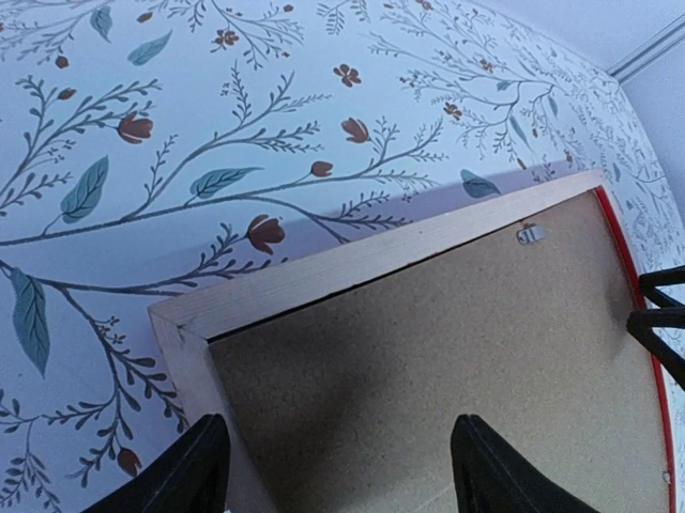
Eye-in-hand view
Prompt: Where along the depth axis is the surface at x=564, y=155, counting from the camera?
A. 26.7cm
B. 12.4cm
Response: A. 26.7cm

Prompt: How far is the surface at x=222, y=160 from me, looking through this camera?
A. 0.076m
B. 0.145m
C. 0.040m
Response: B. 0.145m

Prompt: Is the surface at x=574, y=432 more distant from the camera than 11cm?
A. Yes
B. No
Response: A. Yes

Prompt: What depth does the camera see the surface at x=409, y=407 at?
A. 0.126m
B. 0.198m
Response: A. 0.126m

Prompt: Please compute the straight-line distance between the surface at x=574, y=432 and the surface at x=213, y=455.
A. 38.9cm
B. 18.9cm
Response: B. 18.9cm

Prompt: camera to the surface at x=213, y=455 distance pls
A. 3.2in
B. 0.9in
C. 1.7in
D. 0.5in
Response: A. 3.2in

